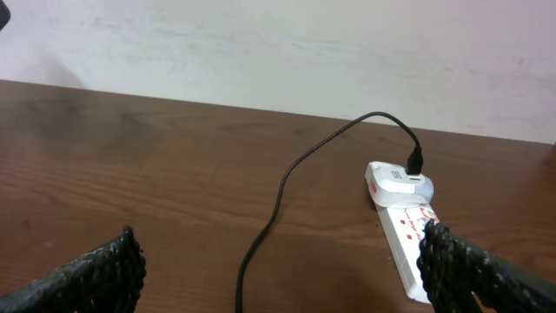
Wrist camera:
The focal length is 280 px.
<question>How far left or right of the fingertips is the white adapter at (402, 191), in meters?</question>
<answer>right: 0.146</answer>
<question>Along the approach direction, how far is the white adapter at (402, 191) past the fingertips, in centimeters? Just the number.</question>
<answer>20.9</answer>
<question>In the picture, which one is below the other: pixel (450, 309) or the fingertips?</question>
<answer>pixel (450, 309)</answer>
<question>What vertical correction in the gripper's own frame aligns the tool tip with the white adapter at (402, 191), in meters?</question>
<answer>down: 0.103</answer>
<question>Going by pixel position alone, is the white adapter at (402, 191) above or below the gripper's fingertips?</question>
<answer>above</answer>
